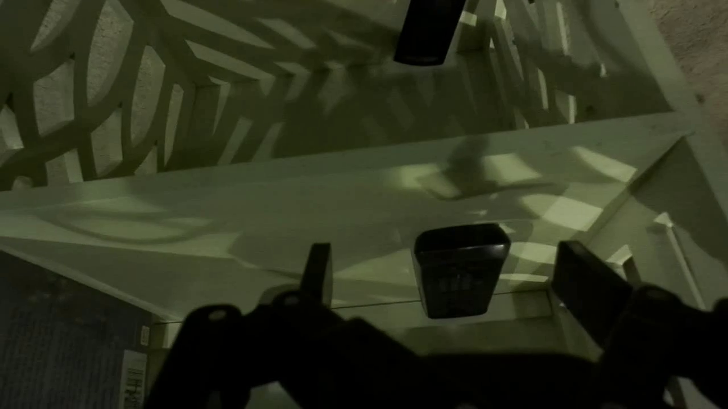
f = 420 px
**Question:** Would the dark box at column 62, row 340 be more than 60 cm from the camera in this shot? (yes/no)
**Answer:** no

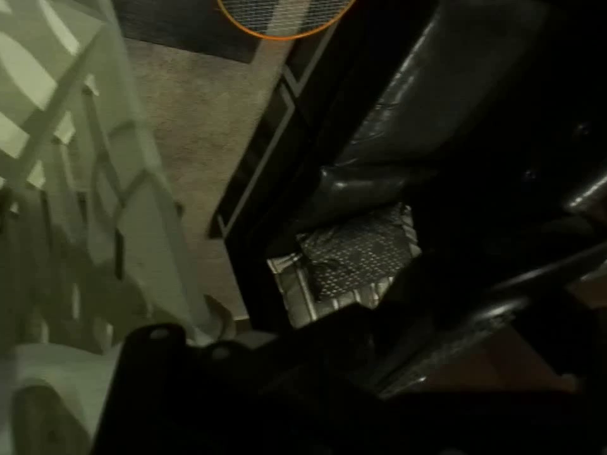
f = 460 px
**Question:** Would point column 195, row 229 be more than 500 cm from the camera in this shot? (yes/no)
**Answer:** no

